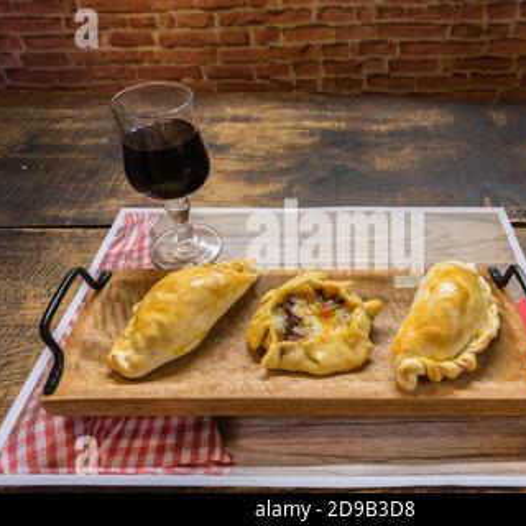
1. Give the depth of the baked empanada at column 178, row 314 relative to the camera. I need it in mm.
514 millimeters
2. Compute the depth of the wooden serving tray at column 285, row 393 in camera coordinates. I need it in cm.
47.7 centimeters
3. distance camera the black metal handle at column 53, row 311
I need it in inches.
20.1 inches
